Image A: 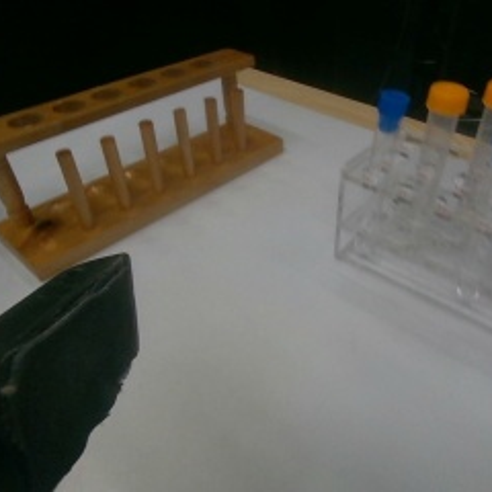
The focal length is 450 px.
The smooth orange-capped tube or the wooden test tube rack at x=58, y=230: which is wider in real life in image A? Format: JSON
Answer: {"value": "wooden test tube rack"}
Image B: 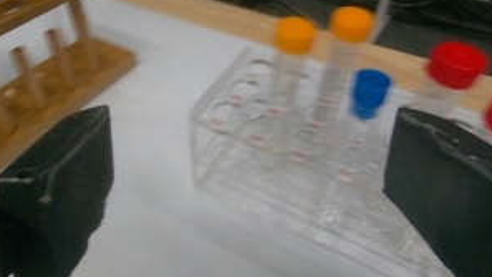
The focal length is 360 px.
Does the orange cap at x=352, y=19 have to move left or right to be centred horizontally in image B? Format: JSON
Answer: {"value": "left"}
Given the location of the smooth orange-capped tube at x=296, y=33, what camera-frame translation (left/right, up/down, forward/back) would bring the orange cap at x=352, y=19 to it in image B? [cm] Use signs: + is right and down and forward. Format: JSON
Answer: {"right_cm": -3.2, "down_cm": 1.0, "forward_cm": -1.0}
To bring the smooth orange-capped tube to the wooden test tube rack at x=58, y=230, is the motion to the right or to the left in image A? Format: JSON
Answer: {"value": "left"}
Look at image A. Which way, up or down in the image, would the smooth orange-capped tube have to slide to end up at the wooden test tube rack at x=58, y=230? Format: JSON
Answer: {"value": "down"}
